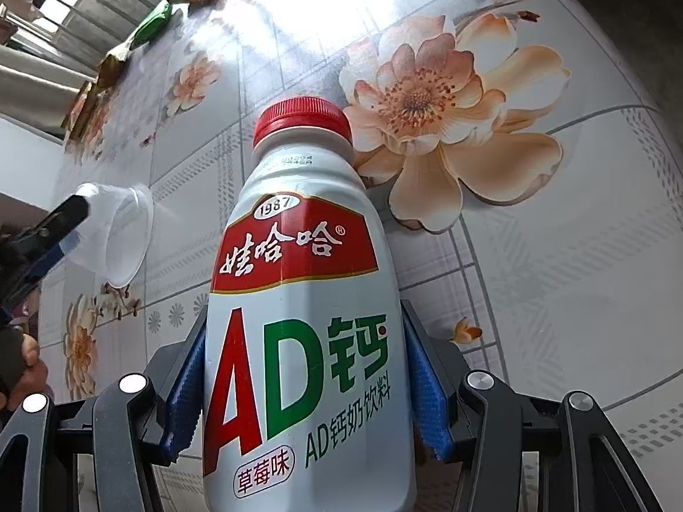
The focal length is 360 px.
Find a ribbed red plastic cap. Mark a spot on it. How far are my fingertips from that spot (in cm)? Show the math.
Where the fingertips would meet: pixel (312, 325), depth ≈ 12.9 cm
Ribbed red plastic cap: pixel (305, 109), depth ≈ 12.7 cm
Ahead = object depth - fingertip depth = 12.7 - 12.9 = -0.2 cm
Right of the fingertips ≈ -0.3 cm
Down from the fingertips ≈ -7.9 cm
Total distance = sqrt(ahead^2 + right^2 + down^2) = sqrt((-0.2)^2 + (-0.3)^2 + (-7.9)^2) = 7.9 cm
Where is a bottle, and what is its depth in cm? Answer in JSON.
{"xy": [308, 443], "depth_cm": 6.7}
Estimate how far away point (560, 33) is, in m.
0.11
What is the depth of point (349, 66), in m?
0.17
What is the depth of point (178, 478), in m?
0.16
